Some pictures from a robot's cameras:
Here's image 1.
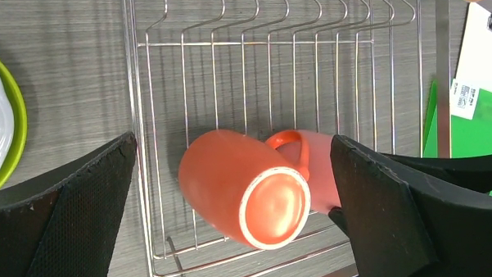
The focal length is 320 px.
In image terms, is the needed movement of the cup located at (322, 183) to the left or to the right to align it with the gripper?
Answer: left
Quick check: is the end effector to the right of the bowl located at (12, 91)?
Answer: yep
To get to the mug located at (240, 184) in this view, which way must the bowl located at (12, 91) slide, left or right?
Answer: right
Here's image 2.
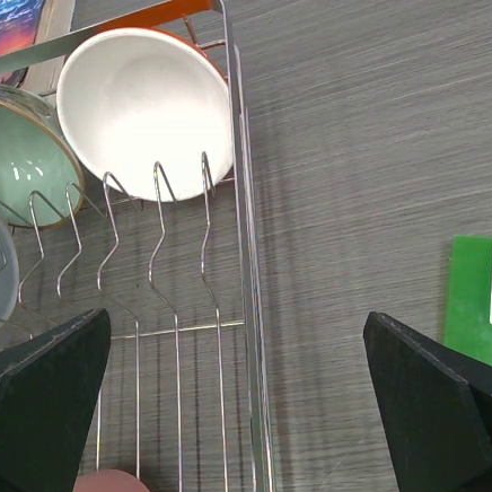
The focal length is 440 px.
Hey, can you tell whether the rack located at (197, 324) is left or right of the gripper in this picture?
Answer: left
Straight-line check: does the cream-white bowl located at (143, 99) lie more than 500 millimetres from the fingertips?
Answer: nope
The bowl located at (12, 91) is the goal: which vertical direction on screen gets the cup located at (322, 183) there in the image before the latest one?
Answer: up
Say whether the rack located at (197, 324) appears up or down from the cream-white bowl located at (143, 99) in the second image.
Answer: down
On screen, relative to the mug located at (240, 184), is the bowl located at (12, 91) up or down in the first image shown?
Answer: up
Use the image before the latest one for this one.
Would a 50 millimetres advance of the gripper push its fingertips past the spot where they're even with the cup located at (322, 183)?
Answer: yep
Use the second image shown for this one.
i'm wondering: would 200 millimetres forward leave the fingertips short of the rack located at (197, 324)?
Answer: nope
